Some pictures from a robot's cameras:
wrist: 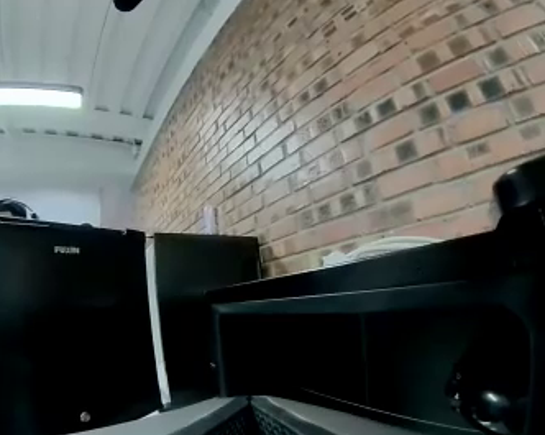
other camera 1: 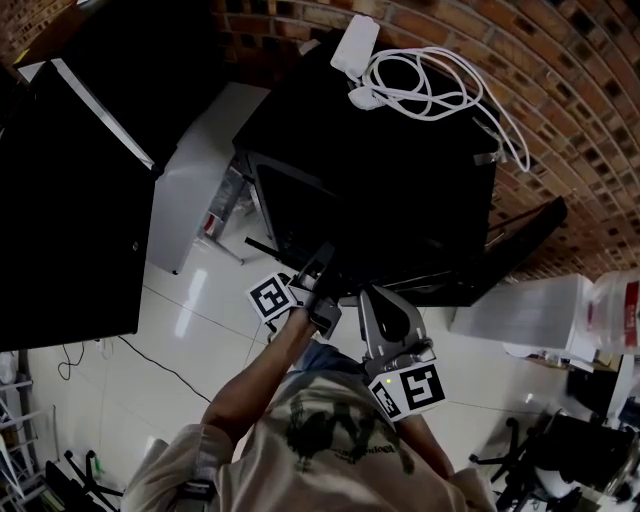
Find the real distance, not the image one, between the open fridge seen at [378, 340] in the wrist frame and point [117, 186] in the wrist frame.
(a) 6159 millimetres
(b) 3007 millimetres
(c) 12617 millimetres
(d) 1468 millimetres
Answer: (b) 3007 millimetres
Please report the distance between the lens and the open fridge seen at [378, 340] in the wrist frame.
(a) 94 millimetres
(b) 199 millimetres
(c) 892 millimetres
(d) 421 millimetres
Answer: (d) 421 millimetres
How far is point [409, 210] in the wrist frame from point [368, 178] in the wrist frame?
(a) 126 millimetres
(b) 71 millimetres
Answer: (a) 126 millimetres
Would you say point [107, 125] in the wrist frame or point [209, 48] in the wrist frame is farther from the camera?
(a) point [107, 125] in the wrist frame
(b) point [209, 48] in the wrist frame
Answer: (a) point [107, 125] in the wrist frame
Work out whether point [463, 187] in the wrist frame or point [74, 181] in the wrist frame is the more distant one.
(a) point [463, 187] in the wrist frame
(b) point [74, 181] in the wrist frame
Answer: (b) point [74, 181] in the wrist frame
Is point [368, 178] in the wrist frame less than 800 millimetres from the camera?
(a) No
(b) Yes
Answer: (b) Yes
